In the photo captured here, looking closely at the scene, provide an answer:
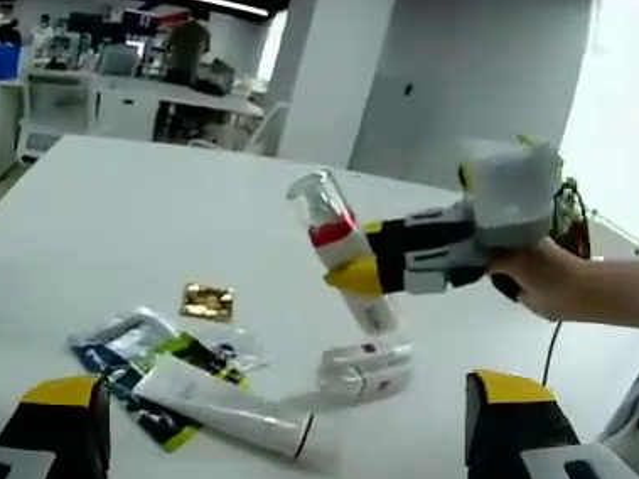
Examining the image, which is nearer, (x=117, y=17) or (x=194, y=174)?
(x=194, y=174)

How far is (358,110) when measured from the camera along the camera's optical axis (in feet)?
10.192

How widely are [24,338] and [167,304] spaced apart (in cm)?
18.4

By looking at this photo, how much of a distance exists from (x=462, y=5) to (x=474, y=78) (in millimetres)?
854

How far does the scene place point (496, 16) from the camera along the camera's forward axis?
97.53 inches

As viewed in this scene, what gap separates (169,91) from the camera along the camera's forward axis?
8.064 ft

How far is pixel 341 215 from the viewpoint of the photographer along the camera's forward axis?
0.939ft

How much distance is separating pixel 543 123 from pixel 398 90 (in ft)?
5.744

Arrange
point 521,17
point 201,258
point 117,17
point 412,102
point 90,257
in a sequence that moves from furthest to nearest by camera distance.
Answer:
point 117,17 > point 412,102 > point 521,17 > point 201,258 > point 90,257

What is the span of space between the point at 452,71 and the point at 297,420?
11.298ft

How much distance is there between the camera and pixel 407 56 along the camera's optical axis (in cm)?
343.9

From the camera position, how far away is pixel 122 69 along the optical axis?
3.216m

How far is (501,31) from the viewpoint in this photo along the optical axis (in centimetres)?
245.6

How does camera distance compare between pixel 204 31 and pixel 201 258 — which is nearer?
pixel 201 258

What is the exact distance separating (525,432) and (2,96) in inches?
105.14

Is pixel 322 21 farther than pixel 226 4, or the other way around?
pixel 226 4

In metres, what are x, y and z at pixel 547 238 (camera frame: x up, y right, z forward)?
(-0.002, 0.185, 0.247)

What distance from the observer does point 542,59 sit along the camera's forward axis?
2172 millimetres

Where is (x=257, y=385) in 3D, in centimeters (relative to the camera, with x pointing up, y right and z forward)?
(-15.0, -6.1, 34.2)

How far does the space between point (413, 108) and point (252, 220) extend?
10.412ft

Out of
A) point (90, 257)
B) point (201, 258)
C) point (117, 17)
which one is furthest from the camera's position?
point (117, 17)

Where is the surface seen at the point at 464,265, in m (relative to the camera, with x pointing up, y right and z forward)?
(-0.021, 0.109, 0.254)

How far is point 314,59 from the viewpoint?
2.707 metres
